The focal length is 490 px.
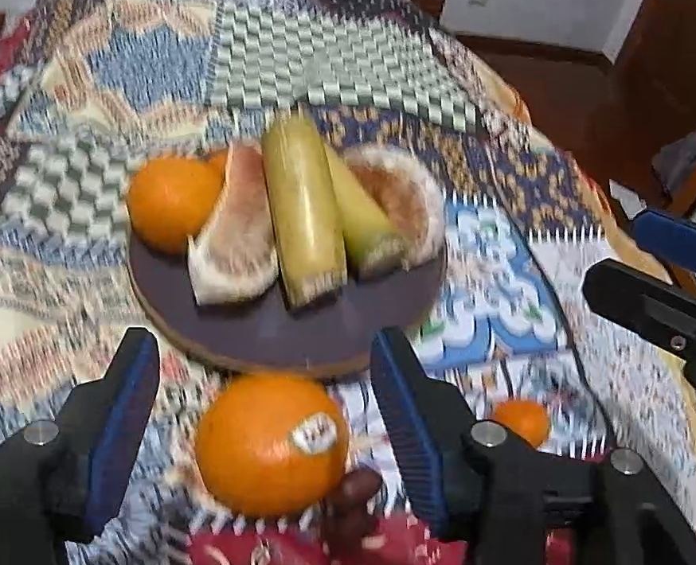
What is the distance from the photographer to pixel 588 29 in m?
1.854

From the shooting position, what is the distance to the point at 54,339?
0.231 m

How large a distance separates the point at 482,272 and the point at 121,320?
22.4cm

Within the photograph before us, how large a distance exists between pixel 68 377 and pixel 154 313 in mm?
58

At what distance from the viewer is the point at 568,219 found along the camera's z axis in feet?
1.288

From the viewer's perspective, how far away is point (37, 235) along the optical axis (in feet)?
0.833

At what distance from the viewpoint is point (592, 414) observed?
0.896ft

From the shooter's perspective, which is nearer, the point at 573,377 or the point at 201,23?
the point at 573,377

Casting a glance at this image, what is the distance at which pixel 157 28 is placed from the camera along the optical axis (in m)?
0.429

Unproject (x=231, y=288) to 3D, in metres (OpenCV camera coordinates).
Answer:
(-0.059, 0.003, 0.244)

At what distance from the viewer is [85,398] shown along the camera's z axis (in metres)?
0.084

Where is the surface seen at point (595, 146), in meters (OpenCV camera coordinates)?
(0.935, -0.463, 1.605)

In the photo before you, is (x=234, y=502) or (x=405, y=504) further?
(x=405, y=504)

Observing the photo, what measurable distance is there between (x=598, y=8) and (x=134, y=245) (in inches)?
90.45

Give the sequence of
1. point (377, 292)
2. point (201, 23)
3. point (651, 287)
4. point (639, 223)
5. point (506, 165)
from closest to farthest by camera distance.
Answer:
point (651, 287) → point (639, 223) → point (377, 292) → point (506, 165) → point (201, 23)

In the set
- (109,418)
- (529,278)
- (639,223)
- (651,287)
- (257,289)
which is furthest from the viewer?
(529,278)

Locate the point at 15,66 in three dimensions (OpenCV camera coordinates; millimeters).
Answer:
(-360, -231, 407)

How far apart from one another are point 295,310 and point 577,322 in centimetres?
20.3

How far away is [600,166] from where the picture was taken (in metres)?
1.536

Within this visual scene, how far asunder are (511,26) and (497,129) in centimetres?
162.6

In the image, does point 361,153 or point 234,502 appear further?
point 361,153

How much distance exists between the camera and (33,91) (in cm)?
32.4

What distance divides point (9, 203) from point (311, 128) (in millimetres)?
206
